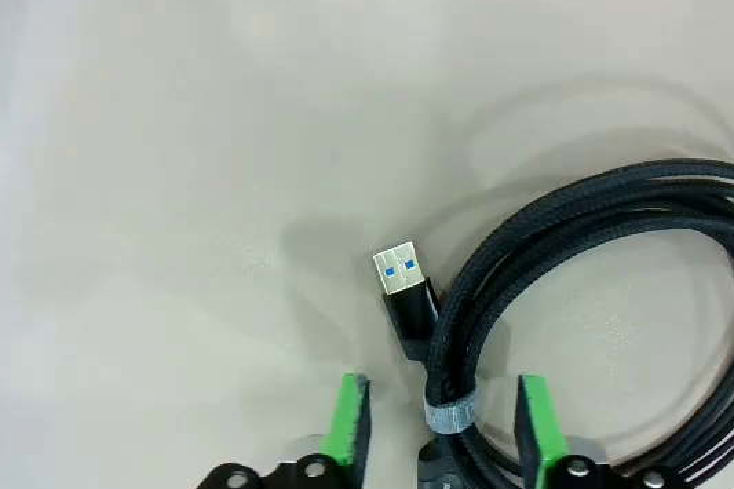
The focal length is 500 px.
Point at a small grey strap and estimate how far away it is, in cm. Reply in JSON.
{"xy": [451, 415], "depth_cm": 14.1}
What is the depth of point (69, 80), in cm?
11.3
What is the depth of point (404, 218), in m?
0.139
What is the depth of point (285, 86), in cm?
12.1
